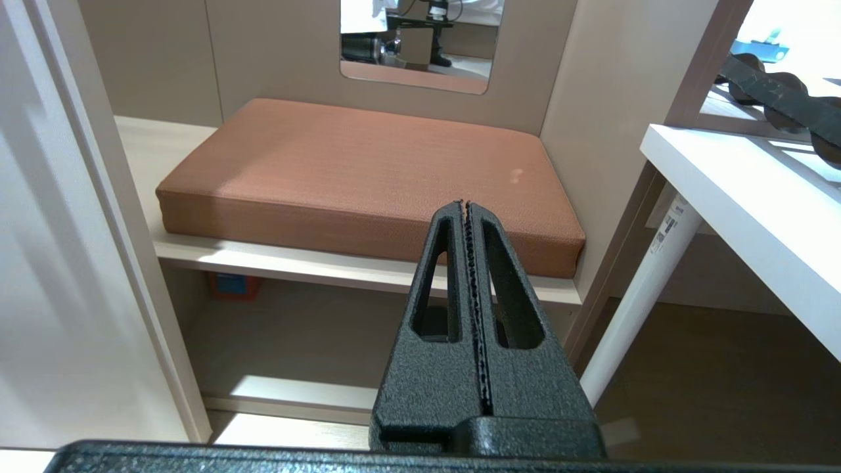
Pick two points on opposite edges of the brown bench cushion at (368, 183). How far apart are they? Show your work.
Real size ≈ 64.3 cm
Endpoints: (183, 161), (570, 207)
Size in the image = √((570 - 183)² + (207 - 161)²) = 390 px
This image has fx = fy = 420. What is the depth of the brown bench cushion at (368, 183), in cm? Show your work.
Depth = focal length · real size / size in the image = 420 · 64.3 / 390 = 69.2 cm
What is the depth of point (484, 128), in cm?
95.2
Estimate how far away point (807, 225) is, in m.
0.324
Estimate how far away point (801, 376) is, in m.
1.119
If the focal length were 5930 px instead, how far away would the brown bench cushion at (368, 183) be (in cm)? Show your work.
Depth = focal length · real size / size in the image = 5930 · 64.3 / 390 = 977.7 cm
